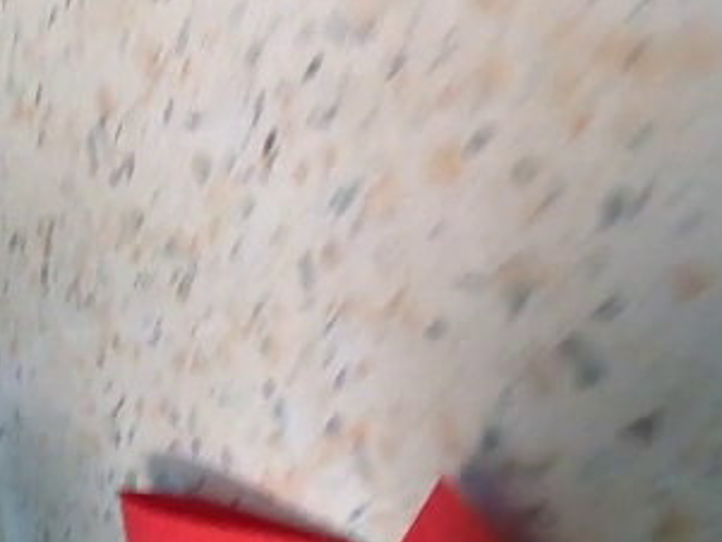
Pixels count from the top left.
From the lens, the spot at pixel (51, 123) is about 14 centimeters away.
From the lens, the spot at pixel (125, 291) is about 13 centimeters away.
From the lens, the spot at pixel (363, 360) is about 10 centimeters away.
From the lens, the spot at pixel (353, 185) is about 10 centimeters away.
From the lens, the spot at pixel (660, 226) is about 7 centimeters away.
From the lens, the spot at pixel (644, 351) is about 7 centimeters away.
